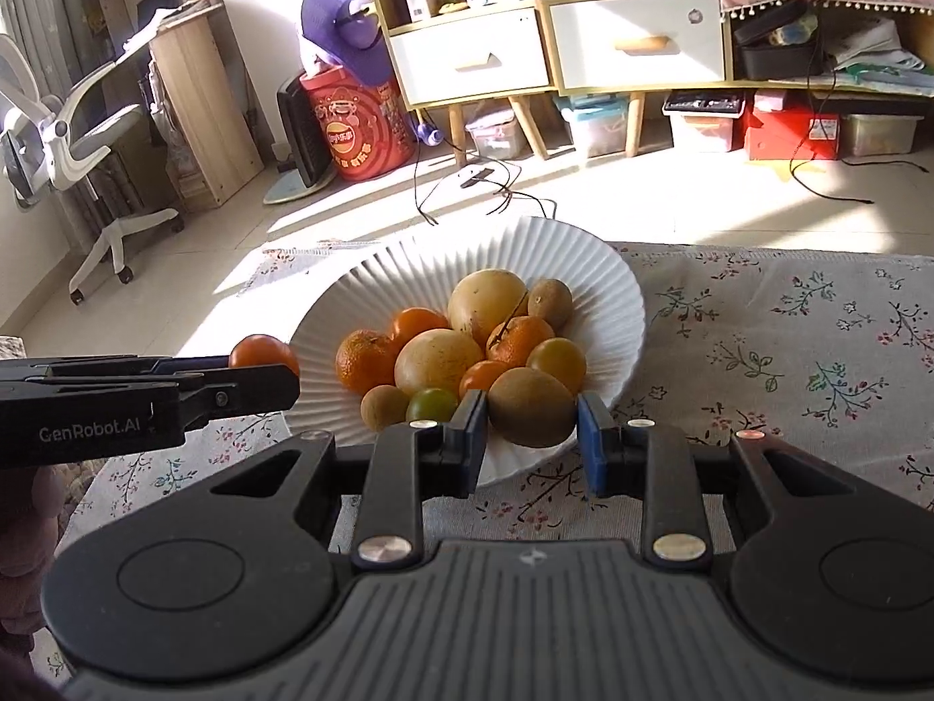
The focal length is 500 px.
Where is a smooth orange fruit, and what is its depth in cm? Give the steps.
Pixel: (365, 356)
Endpoints: (361, 394), (370, 330)
Span in the image = sqrt((370 - 361)^2 + (394 - 330)^2) = 65 px
Physical span: about 3.4 cm
Distance = focal length * physical span / span in the image = 500 * 3.4 / 65 = 26.2 cm
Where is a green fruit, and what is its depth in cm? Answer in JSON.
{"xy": [432, 404], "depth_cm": 21.3}
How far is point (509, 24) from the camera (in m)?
0.945
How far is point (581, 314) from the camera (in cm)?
27.2
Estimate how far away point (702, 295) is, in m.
0.288
